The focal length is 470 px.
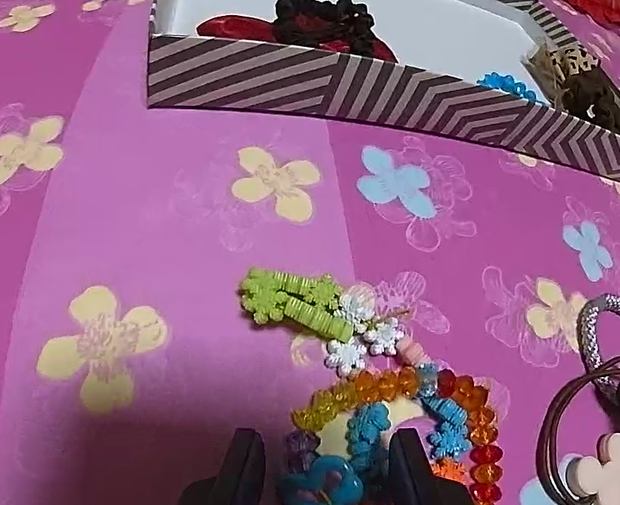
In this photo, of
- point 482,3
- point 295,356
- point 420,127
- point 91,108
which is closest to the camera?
point 295,356

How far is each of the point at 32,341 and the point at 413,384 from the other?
0.118 m

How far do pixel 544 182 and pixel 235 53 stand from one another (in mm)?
179

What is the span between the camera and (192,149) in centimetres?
18.3

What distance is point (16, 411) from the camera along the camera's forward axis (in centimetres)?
10.9

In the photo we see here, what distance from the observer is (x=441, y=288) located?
173 millimetres

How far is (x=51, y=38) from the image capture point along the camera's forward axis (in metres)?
0.212

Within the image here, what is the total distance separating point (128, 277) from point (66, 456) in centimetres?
6.0

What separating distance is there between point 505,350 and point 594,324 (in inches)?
2.33

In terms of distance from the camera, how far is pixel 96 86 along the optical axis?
19.4 centimetres

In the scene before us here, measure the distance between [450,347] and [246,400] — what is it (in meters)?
0.075

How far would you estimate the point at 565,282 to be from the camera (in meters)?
0.197

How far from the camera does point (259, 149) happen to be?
0.191m

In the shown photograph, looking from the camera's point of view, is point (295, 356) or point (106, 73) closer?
point (295, 356)

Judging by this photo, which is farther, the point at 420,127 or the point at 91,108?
the point at 420,127

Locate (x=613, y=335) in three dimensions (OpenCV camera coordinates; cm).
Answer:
(14.6, 3.5, 18.7)

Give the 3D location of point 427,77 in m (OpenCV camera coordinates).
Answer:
(0.051, -0.080, 0.195)

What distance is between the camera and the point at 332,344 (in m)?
0.142

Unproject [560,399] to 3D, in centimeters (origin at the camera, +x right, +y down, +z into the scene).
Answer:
(9.8, 5.4, 15.5)

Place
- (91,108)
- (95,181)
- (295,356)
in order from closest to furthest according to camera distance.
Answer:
(295,356)
(95,181)
(91,108)

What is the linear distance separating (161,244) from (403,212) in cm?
9.8

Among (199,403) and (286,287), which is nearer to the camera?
(199,403)

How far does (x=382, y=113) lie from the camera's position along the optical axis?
213mm
